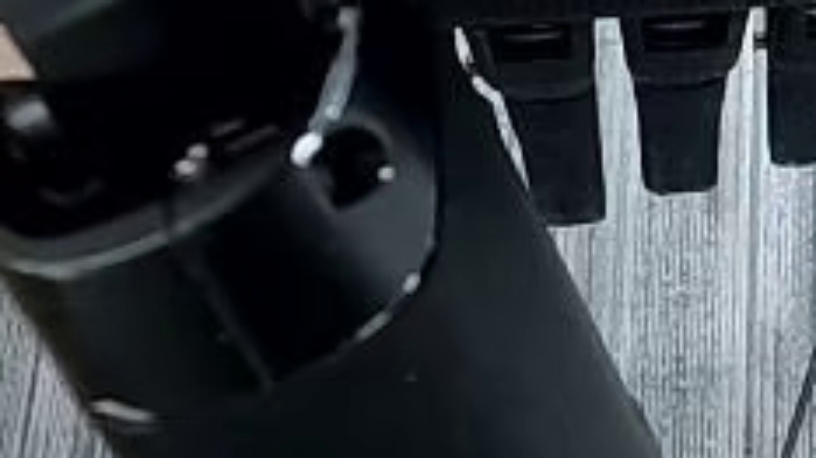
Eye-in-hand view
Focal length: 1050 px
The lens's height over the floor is 56.9 centimeters.
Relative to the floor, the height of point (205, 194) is 51.6 centimeters.
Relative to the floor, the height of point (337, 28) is 51.5 centimeters.
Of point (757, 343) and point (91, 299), point (91, 299) is higher.
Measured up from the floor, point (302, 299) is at 51.1 centimeters.
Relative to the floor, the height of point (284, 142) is 51.6 centimeters.
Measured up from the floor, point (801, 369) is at 0.0 centimeters.
